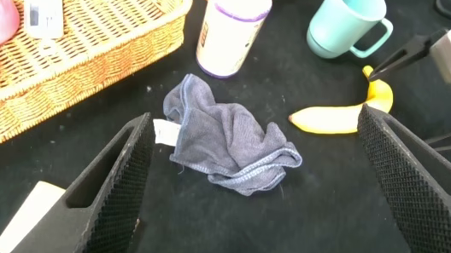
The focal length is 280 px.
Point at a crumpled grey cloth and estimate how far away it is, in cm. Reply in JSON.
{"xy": [225, 137], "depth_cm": 28.6}
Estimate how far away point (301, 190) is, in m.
0.330
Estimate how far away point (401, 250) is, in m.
0.334
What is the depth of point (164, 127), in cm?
27.3
